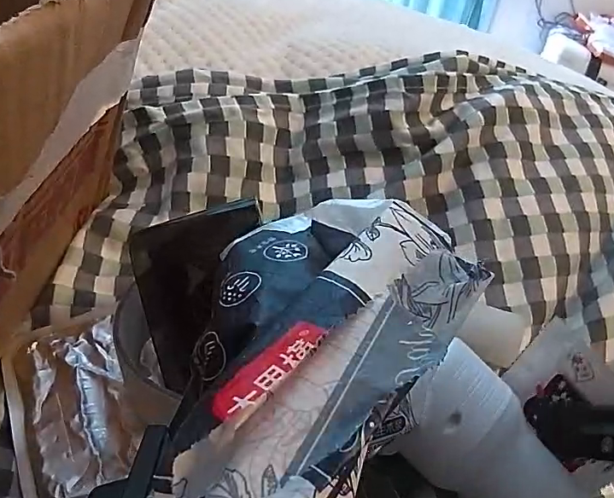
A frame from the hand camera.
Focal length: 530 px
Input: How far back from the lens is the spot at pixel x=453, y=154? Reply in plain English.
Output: 24.2 cm or so.
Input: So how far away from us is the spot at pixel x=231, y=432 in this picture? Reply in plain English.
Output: Around 8.3 cm.
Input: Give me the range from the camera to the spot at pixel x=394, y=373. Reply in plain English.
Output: I'd say 9.4 cm.
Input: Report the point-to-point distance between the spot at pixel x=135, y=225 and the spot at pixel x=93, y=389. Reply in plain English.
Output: My estimate is 8.8 cm.
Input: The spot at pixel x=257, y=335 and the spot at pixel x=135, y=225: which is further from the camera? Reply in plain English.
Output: The spot at pixel x=135, y=225 is further away.
